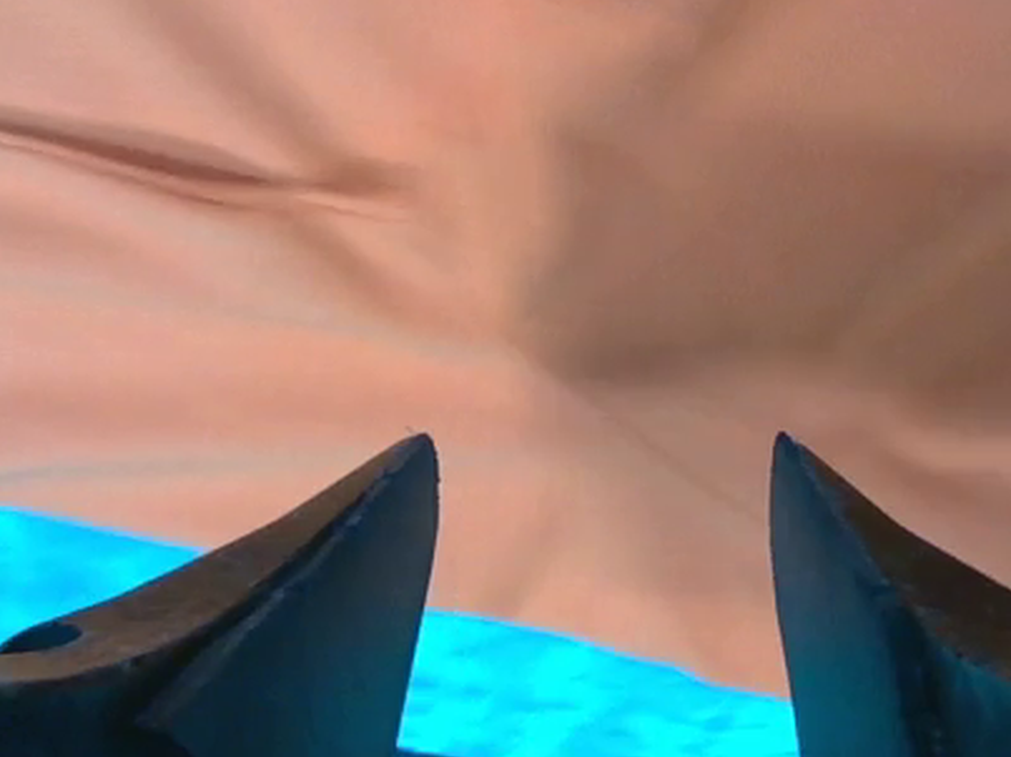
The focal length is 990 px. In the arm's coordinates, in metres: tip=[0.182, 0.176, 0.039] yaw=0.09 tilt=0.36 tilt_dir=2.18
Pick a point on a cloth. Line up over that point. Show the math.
Cloth: at (595, 114)
Going straight down, the gripper lands at: (639, 350)
Error right in the image ~ -0.007 m
Error up in the image ~ 0.043 m
Image right, in the arm's axes = (cos(yaw), sin(yaw)) = (cos(0.09), sin(0.09)) = (0.996, 0.090)
Image up, in the arm's axes = (-sin(yaw), cos(yaw)) = (-0.090, 0.996)
Move = error right * image right + error up * image up = -0.007 * (0.996, 0.090) + 0.043 * (-0.090, 0.996) = (-0.011, 0.042) m
New position = tip + move = (0.182, 0.176) + (-0.011, 0.042) = (0.171, 0.218) m
Length of the move = sqrt((-0.011)**2 + 0.042**2) = 0.043 m
Lined up to begin with (within 0.02 m)? 0.043 >= 0.02, so no
